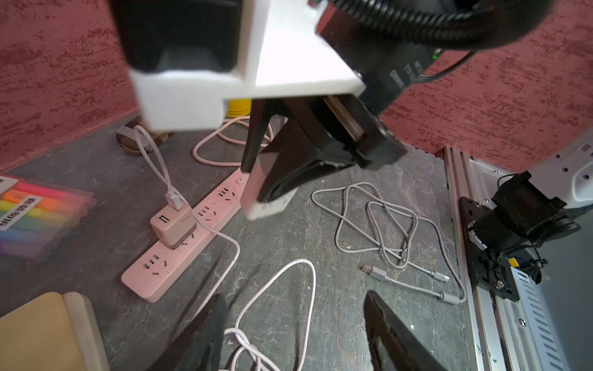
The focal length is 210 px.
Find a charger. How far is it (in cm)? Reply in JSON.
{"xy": [173, 224], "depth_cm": 23.9}
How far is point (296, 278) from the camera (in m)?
0.298
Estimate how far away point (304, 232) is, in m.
0.348
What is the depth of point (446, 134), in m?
0.606
